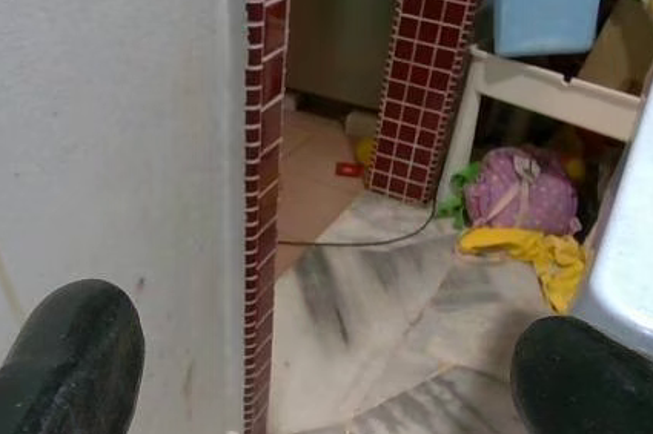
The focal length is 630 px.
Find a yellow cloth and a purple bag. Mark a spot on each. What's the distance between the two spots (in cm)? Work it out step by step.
Yellow cloth: pixel (558, 261), depth ≈ 143.7 cm
Purple bag: pixel (521, 189), depth ≈ 144.9 cm
Gap in the image plane ≈ 18.8 cm
Depth gap = 144.9 - 143.7 = 1.2 cm
Distance = √(gap in the image plane² + depth gap²) = √(18.8² + 1.2²) = 18.8 cm
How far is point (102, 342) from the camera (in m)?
0.084
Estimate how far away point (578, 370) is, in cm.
9.0
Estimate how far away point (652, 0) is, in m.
1.224
